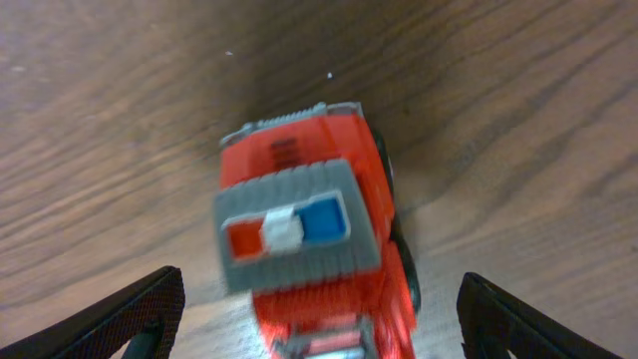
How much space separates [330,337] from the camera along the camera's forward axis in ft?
0.309

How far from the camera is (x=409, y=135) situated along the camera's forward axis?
140 mm

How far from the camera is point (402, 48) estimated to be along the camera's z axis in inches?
5.35

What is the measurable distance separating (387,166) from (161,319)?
3.94 inches

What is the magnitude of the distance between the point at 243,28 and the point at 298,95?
0.038 m

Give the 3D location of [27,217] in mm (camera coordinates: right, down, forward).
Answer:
(-146, 20, 161)

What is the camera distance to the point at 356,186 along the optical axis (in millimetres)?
80

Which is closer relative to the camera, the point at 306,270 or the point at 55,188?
the point at 306,270

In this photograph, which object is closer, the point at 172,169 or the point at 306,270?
the point at 306,270

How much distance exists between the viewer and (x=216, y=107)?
14.6 cm

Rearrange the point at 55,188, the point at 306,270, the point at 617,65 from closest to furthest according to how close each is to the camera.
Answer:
the point at 306,270 → the point at 617,65 → the point at 55,188

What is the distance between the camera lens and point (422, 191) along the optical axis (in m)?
0.142

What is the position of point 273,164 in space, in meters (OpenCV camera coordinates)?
(-0.013, -0.004, 0.096)

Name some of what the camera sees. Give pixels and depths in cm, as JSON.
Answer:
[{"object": "red toy truck", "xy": [305, 234], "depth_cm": 7.8}]

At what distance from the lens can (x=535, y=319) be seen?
0.065 metres

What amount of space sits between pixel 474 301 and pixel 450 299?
2.66 inches

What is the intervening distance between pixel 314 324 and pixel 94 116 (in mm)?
140

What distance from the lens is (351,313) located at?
90mm
